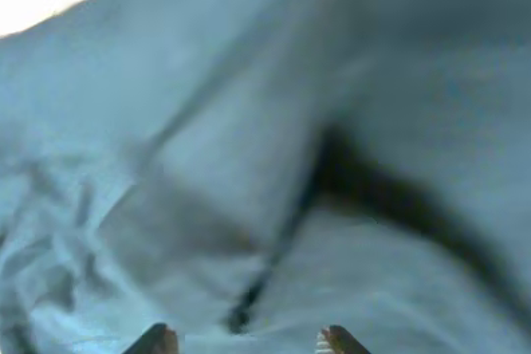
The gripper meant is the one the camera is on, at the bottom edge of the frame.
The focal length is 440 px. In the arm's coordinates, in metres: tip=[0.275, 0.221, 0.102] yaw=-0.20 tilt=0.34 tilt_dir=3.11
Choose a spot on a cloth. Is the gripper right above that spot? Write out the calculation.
Cloth: at (357, 150)
Where the gripper would land: (329, 165)
Gap right in the picture ≈ 0.011 m
Gap up in the picture ≈ 0.007 m
Picture right, in the arm's axes = (cos(yaw), sin(yaw)) = (cos(-0.20), sin(-0.20)) = (0.980, -0.199)
Picture up, in the arm's axes = (-sin(yaw), cos(yaw)) = (0.199, 0.980)
Move = gap right × picture right + gap up × picture up = 0.011 × (0.980, -0.199) + 0.007 × (0.199, 0.980) = (0.012, 0.005) m
New position = tip + move = (0.275, 0.221) + (0.012, 0.005) = (0.287, 0.226) m
Distance to move = √(0.012² + 0.005²) = 0.013 m
Lined up (within 0.02 m)? 0.013 < 0.02, so yes
